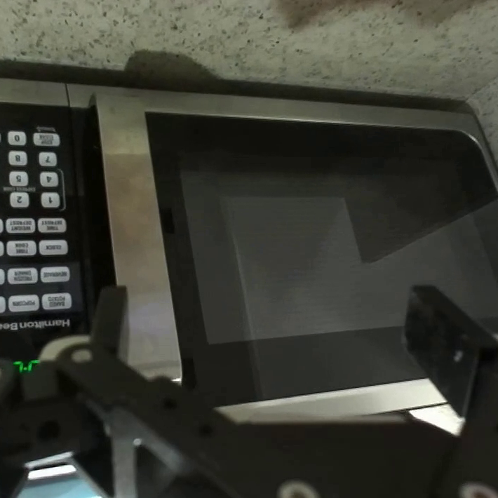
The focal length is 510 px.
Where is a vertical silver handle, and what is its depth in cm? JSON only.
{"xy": [150, 355], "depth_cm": 27.3}
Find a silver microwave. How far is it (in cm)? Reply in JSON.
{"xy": [268, 211], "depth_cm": 37.6}
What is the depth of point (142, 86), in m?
0.422
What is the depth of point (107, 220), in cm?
29.8
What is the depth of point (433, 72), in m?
0.458
